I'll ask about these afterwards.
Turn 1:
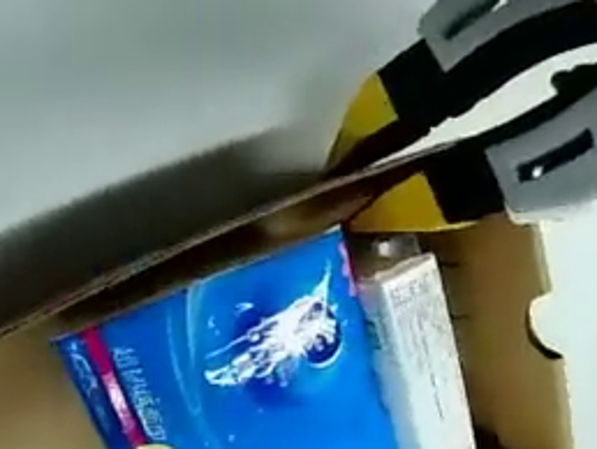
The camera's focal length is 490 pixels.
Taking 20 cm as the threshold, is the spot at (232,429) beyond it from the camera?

no

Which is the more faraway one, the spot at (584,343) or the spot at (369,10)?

From the camera's viewpoint, the farther of the spot at (584,343) and the spot at (369,10) is the spot at (584,343).

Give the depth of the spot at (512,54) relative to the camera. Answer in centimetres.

The spot at (512,54) lies at roughly 14.0 cm from the camera.

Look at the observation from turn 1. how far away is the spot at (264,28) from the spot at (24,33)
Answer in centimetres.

As the crow flies, the spot at (24,33) to the spot at (264,28) is 10.9 cm.

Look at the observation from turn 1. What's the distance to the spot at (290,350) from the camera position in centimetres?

From where the picture was taken, the spot at (290,350) is about 14.5 cm away.

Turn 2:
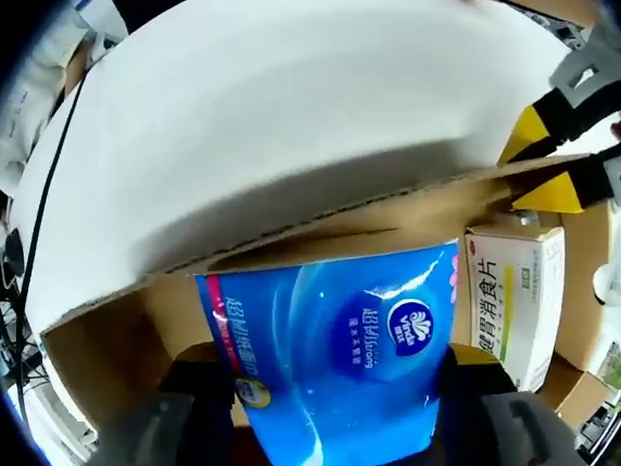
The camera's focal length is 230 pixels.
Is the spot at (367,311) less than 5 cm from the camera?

no

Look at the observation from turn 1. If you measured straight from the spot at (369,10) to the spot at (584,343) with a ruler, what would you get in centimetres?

The distance of the spot at (369,10) from the spot at (584,343) is about 30.2 cm.

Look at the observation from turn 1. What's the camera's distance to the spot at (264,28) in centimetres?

The spot at (264,28) lies at roughly 22.1 cm from the camera.

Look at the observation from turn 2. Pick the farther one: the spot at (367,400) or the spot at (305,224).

Depth comparison of the spot at (367,400) and the spot at (305,224): the farther is the spot at (305,224).

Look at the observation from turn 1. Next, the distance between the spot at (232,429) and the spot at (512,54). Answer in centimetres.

The spot at (232,429) and the spot at (512,54) are 14.5 cm apart.

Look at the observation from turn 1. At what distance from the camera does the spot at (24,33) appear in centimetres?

The spot at (24,33) appears at a camera distance of 16.7 cm.

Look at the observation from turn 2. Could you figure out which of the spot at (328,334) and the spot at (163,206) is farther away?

Of the spot at (328,334) and the spot at (163,206), the more distant from the viewpoint is the spot at (163,206).

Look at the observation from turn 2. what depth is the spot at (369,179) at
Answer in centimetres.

The camera is separated from the spot at (369,179) by 12.7 cm.

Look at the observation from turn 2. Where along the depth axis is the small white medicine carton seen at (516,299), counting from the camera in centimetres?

From where the picture was taken, the small white medicine carton seen at (516,299) is about 8.3 cm away.

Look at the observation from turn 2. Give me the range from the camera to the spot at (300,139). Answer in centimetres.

In camera coordinates, the spot at (300,139) has a depth of 12.5 cm.

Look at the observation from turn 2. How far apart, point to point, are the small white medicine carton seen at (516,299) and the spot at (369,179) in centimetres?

Measured in 3D, the distance from the small white medicine carton seen at (516,299) to the spot at (369,179) is 11.1 cm.

